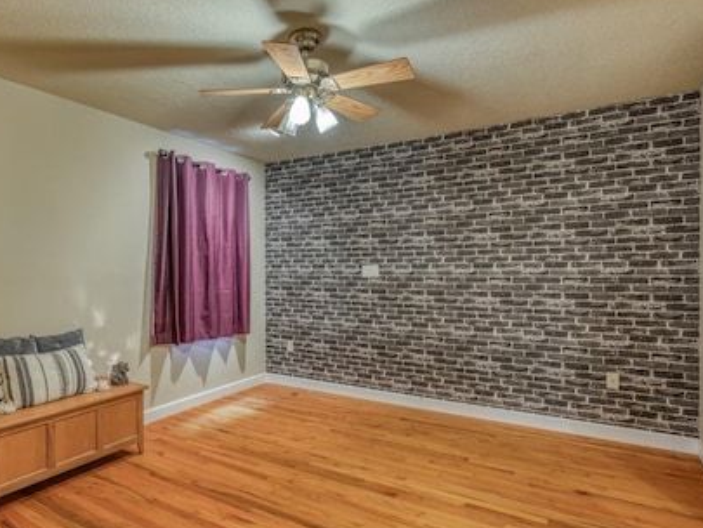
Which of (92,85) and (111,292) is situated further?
(111,292)

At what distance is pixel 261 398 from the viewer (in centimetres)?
463

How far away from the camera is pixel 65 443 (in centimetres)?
257

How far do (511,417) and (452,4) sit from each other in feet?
10.7

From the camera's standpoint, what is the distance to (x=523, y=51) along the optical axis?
2829 millimetres

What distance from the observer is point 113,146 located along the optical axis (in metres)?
3.48

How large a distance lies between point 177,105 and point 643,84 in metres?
3.22

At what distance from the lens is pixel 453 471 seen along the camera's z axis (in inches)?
124

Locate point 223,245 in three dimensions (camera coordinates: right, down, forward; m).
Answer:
(-1.32, -0.18, 4.55)

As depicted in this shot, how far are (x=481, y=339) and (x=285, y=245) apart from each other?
228 cm

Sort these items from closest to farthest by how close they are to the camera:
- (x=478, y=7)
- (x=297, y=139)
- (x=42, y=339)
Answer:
(x=478, y=7) < (x=42, y=339) < (x=297, y=139)

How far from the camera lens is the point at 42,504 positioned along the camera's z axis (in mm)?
2345

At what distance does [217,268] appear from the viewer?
4467 mm

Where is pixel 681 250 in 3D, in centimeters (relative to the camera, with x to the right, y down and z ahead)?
(230, -9, 372)

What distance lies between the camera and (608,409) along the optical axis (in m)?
3.89

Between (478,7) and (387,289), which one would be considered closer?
(478,7)

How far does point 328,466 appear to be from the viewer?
3.10 meters

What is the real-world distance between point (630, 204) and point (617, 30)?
5.17 feet

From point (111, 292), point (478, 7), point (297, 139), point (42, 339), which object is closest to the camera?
point (478, 7)

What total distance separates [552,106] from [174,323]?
11.7ft

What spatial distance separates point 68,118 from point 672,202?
4.42m

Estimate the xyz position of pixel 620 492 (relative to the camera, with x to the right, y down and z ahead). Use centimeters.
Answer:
(153, 134, 296)

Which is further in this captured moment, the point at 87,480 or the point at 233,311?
the point at 233,311
